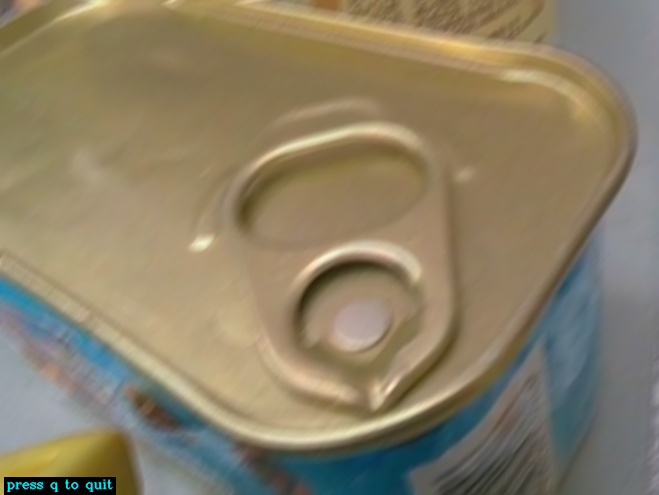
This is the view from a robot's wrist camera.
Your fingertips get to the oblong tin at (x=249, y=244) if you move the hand 1.7 centimetres left, 3.9 centimetres up and 1.2 centimetres back.
